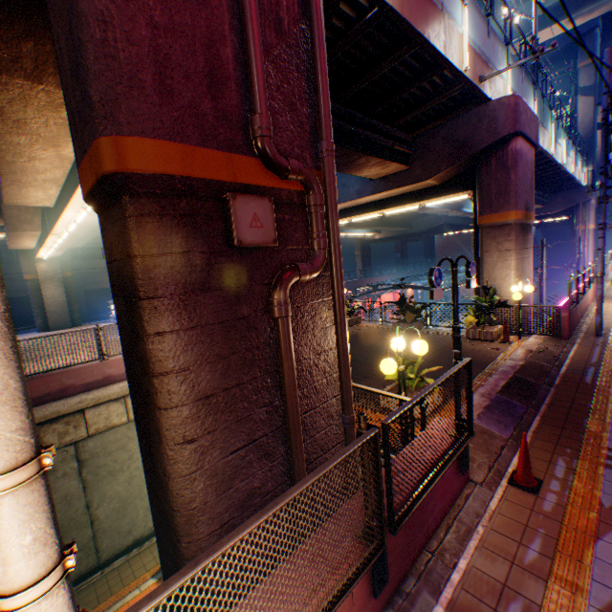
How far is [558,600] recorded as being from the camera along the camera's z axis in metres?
3.25

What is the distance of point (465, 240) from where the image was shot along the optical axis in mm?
52094

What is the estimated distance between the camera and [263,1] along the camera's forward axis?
12.1ft

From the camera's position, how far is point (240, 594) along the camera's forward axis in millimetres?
3820

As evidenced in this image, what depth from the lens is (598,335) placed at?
459 inches

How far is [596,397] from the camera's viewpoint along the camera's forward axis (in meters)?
7.29

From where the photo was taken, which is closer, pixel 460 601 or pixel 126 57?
pixel 126 57

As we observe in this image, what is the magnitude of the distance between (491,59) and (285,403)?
1484cm

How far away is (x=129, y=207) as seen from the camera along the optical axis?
2.96 meters

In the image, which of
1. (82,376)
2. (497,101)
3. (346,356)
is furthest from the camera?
(497,101)

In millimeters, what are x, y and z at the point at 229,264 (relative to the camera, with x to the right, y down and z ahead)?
(-888, -486, 3574)

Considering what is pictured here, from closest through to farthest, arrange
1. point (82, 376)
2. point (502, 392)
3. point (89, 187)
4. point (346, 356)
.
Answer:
point (89, 187) < point (346, 356) < point (502, 392) < point (82, 376)

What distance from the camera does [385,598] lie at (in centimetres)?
332

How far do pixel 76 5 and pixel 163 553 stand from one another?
6121 millimetres

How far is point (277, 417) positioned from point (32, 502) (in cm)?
322

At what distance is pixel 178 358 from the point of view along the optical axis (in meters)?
3.22

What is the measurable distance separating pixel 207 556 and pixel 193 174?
125 inches

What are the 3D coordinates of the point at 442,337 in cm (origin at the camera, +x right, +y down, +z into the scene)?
(581, 132, 1304)

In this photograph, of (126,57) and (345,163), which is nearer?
(126,57)

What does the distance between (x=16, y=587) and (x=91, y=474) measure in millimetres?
12143

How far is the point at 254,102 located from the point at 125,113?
4.41 ft

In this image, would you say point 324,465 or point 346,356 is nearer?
point 324,465

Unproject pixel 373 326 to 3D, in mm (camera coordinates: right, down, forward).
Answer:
(3573, 1090, 16219)
